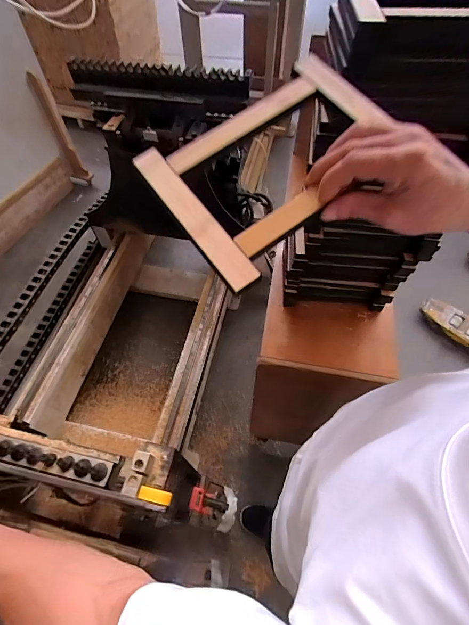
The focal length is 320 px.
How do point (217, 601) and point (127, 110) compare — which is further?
point (127, 110)

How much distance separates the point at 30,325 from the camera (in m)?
1.68

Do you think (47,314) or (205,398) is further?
(47,314)

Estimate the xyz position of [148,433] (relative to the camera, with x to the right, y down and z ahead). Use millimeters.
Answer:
(-394, 555, 1455)

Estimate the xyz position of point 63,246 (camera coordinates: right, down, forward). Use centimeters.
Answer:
(-89.1, -34.2, 165.4)

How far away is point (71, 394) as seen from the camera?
143.0 centimetres

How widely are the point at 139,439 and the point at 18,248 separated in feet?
5.21

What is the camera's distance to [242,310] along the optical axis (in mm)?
1718

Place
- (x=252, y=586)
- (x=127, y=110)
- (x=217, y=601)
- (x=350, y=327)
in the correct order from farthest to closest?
(x=127, y=110) > (x=252, y=586) > (x=350, y=327) > (x=217, y=601)

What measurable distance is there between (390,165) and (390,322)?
23.59 inches

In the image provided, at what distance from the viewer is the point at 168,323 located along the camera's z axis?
183.5cm

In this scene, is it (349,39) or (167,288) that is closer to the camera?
(349,39)

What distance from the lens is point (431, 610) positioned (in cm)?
14.1

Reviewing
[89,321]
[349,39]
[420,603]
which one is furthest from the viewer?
[89,321]

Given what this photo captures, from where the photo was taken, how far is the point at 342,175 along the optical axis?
0.26 m

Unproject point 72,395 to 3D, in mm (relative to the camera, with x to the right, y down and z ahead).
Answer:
(-733, 376, 1441)

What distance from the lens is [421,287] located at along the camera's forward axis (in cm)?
170.6

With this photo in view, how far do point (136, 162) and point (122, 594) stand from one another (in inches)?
15.72

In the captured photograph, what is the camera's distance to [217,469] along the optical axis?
4.569 feet

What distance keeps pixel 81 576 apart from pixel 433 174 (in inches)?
18.39

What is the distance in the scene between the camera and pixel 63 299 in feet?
5.67

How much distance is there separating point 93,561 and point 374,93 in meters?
0.63

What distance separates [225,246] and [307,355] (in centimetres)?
49.7
